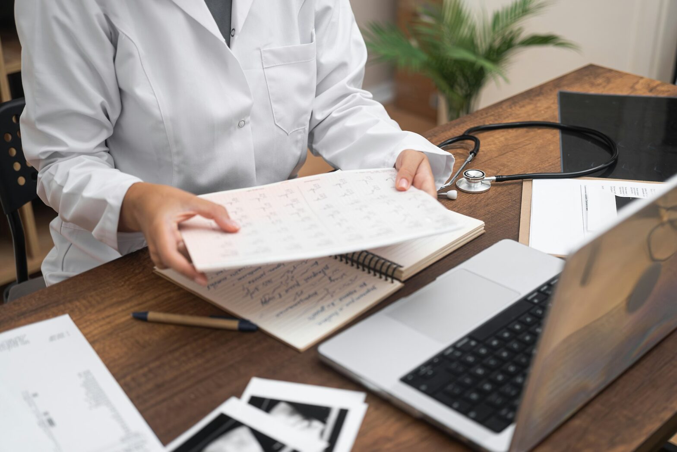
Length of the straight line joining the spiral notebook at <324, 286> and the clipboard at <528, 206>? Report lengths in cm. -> Estimated: 30.2 cm.
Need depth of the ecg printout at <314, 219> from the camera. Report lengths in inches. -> It's about 39.7 in away.
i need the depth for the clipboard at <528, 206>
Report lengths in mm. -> I'd say 1192 mm.
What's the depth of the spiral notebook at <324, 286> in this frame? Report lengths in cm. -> About 103.4 cm from the camera.
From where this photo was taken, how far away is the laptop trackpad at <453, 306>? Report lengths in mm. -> It's 990 mm away.
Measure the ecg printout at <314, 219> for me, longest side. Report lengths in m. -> About 0.273 m.
